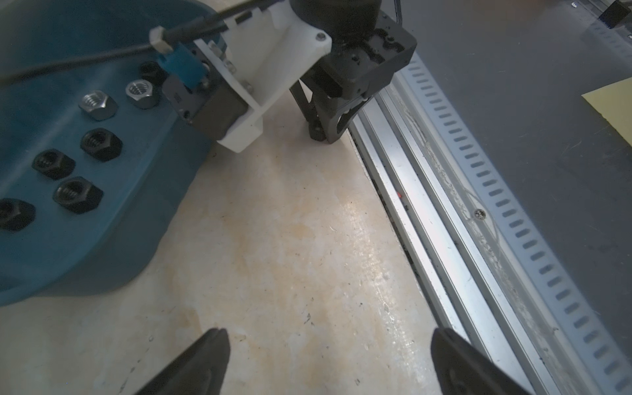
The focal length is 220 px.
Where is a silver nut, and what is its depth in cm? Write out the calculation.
Pixel: (97, 103)
Opposite edges: (90, 115), (107, 95)
Apparent size = √((107 − 90)² + (115 − 95)²) = 26 px
Real size ≈ 2.3 cm
Depth = focal length × real size / apparent size = 220 × 2.3 / 26 = 19.5 cm
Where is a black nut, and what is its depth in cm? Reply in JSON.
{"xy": [77, 195], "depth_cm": 17.7}
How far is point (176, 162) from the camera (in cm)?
15.9
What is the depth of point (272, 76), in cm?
13.4
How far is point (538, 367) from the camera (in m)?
0.168
